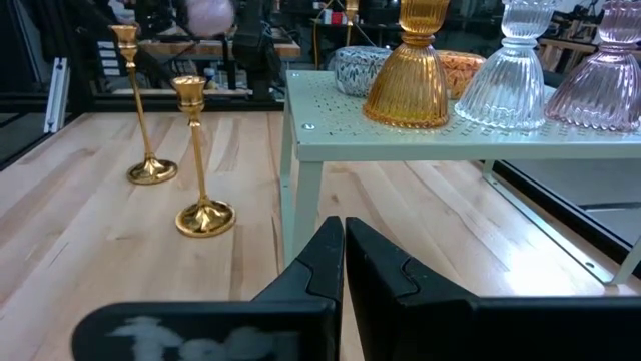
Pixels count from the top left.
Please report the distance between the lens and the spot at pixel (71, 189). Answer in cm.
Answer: 41.5 cm
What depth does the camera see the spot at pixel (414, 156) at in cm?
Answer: 21.6 cm
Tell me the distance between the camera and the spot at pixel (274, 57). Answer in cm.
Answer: 67.6 cm
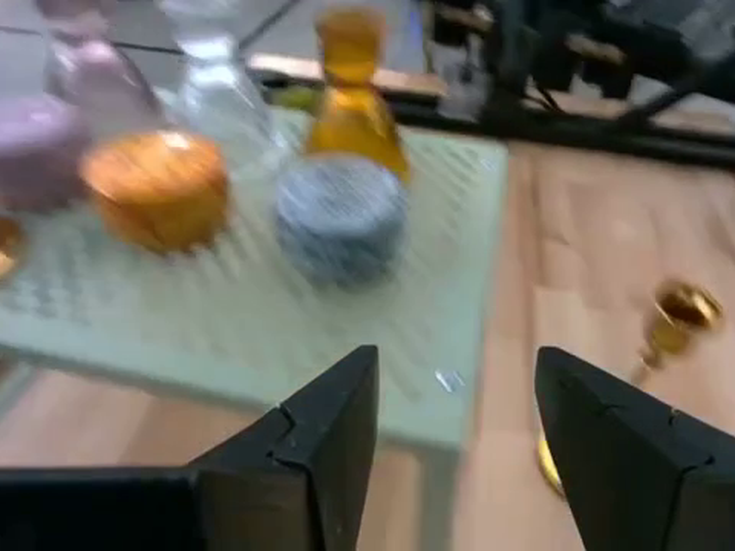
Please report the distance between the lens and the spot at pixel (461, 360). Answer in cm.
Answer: 21.5 cm
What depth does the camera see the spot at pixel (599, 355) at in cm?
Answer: 40.6 cm
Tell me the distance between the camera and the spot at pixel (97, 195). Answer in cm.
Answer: 24.8 cm
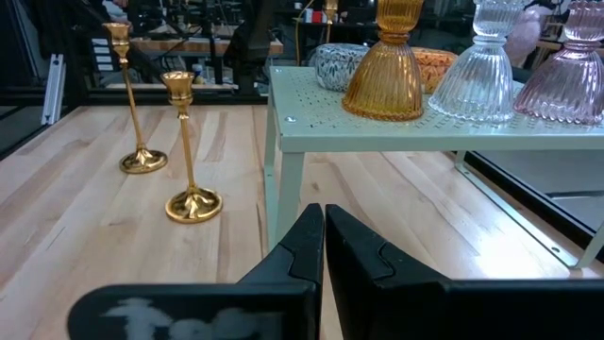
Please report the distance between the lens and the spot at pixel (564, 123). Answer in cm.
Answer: 25.4 cm
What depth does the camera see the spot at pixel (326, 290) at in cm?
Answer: 27.9 cm
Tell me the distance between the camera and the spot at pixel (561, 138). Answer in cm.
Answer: 23.0 cm
